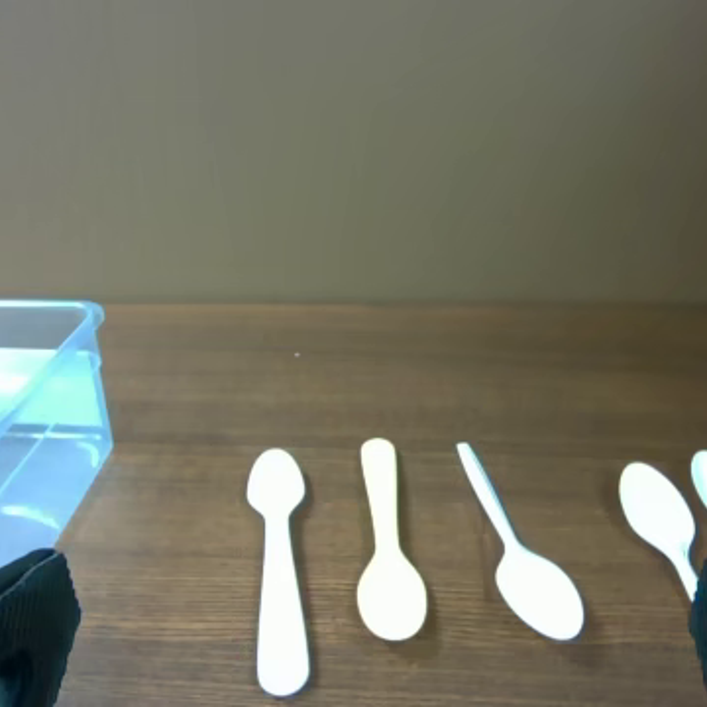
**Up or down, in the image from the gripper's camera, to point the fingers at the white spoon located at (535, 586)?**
Nudge it down.

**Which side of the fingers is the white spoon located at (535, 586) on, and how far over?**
Just about 7.6 centimetres to the right.

